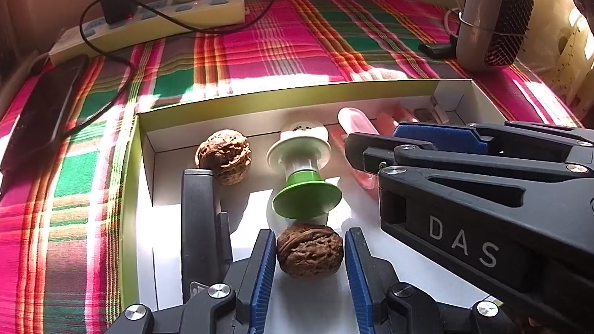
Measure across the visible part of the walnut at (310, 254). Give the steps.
True size: about 2.3 cm
Edges: (310, 223), (310, 278)
Apparent size = 278 - 223 = 55 px
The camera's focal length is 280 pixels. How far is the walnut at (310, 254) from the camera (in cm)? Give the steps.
Depth = focal length * true size / apparent size = 280 * 2.3 / 55 = 11.7 cm
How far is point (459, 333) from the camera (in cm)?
6.1
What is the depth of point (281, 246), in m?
0.115
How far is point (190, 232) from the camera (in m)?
0.108
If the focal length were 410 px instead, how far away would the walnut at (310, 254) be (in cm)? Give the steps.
Depth = focal length * true size / apparent size = 410 * 2.3 / 55 = 17.1 cm
